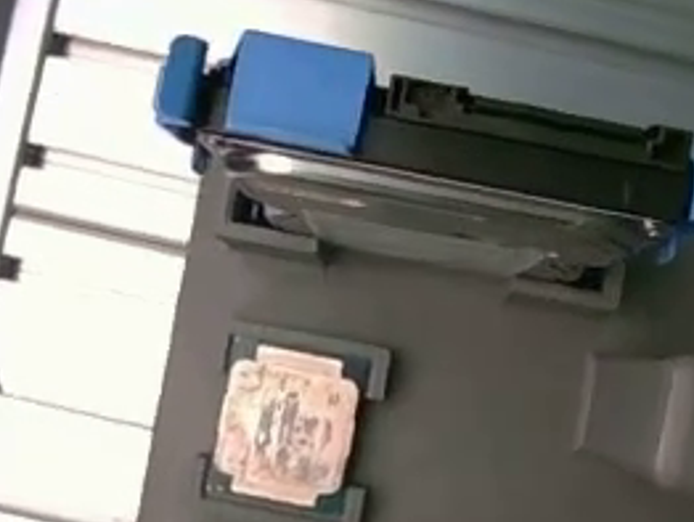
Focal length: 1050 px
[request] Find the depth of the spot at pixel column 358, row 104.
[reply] 20.8 cm
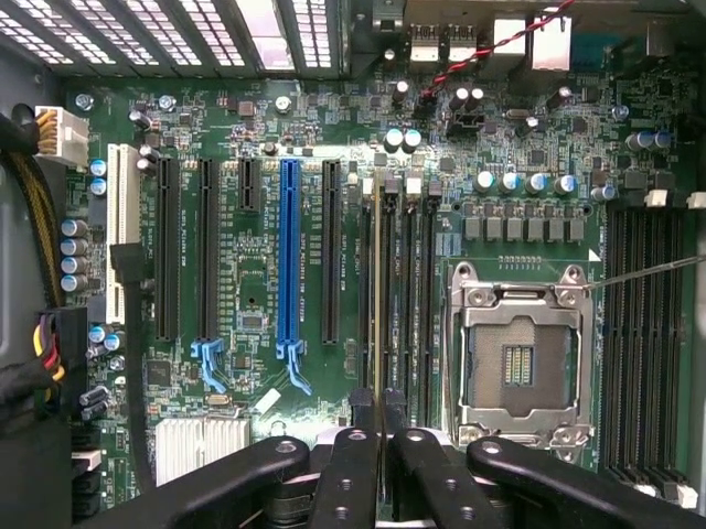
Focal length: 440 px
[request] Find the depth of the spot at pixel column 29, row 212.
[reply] 20.3 cm
